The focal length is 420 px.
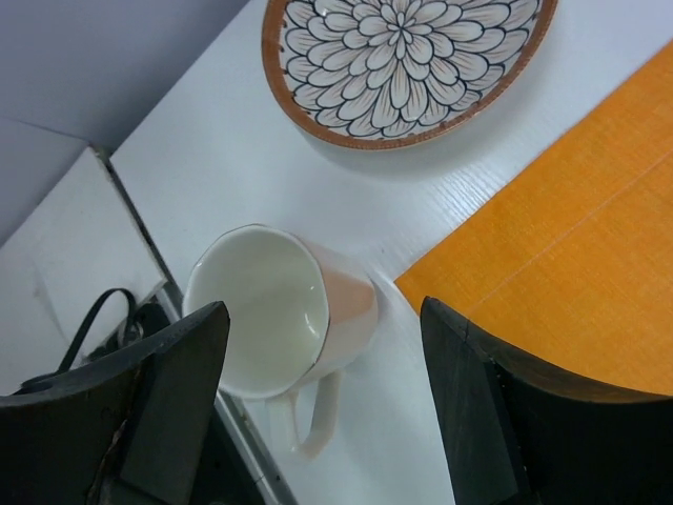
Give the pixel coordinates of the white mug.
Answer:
(284, 316)

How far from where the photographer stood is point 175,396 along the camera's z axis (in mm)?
102

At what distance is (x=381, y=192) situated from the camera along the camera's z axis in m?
0.298

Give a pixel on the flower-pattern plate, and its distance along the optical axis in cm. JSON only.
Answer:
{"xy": [404, 62], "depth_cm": 29.9}

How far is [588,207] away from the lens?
245 millimetres

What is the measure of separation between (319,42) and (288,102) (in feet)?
0.195

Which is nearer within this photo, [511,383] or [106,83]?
[511,383]

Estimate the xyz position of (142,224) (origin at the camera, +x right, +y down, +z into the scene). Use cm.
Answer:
(-18.7, -3.0, 39.5)

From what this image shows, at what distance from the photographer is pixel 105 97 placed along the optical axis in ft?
1.310

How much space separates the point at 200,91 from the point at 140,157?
8.8 cm

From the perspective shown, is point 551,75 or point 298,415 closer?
point 551,75

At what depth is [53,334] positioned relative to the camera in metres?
0.406

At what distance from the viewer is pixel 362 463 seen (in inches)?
10.96

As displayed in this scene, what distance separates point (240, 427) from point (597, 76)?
1.117 feet

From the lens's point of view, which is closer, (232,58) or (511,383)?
(511,383)

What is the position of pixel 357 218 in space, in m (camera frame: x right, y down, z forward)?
(0.013, -0.027, 0.303)

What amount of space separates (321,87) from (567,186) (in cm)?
18.6

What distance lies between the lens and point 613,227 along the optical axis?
239mm

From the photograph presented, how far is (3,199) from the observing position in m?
0.425

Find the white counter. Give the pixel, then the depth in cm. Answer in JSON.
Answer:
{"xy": [241, 137], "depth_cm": 35.4}
